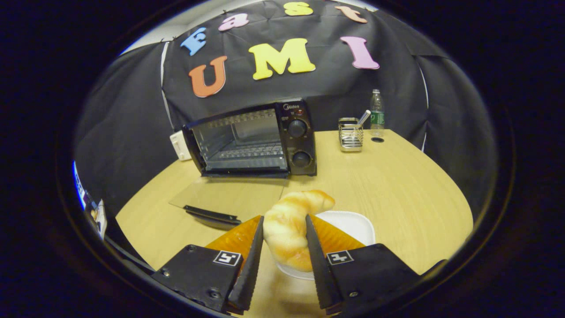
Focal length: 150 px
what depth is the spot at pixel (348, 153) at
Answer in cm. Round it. 42 centimetres
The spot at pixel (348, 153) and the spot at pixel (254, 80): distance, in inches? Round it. 27 inches
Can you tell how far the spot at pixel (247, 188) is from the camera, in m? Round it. 0.34 metres
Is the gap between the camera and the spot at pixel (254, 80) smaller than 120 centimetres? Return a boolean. true
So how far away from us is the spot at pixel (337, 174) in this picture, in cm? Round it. 34 centimetres
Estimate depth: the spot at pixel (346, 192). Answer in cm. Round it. 27 centimetres
